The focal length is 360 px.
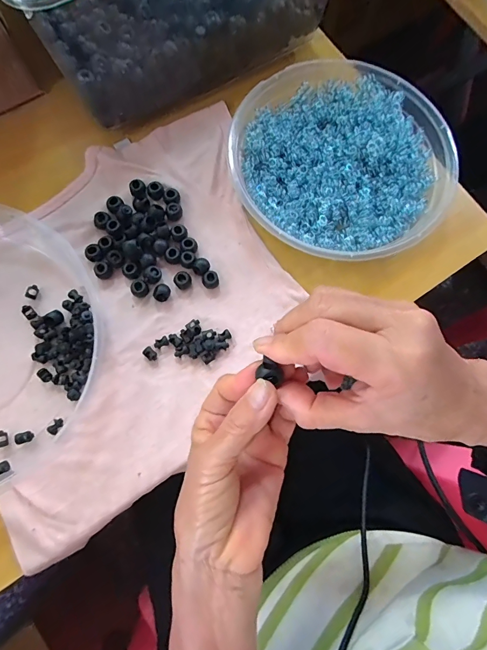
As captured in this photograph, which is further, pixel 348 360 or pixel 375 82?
pixel 375 82

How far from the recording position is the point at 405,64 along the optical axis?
1.04 meters

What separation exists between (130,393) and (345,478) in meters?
0.25

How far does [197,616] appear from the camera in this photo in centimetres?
21.0

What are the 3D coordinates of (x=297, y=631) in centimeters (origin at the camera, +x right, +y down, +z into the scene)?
(4.5, 25.3, 30.2)

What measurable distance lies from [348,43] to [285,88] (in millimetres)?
1056

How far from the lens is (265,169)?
0.34 metres

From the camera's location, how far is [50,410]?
0.30 metres

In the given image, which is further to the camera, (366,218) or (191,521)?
(366,218)

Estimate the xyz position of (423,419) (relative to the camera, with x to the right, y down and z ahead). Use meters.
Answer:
(0.093, 0.048, 0.188)

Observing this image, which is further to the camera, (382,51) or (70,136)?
(382,51)

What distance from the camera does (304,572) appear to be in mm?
339

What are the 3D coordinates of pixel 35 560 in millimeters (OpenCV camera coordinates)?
(-156, 177, 274)

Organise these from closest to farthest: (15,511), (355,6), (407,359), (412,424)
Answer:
1. (407,359)
2. (412,424)
3. (15,511)
4. (355,6)

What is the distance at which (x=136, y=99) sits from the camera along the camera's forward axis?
33.5 centimetres

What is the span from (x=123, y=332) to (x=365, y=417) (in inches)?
8.38

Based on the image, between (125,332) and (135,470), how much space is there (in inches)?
4.49

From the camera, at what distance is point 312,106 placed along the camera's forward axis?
35.8cm

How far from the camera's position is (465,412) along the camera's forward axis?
19.5cm

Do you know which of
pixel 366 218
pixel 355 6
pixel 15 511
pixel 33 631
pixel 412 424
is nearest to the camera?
pixel 412 424

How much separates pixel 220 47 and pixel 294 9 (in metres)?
0.08

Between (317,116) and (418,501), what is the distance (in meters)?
0.41

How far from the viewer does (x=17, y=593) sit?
72.3 centimetres
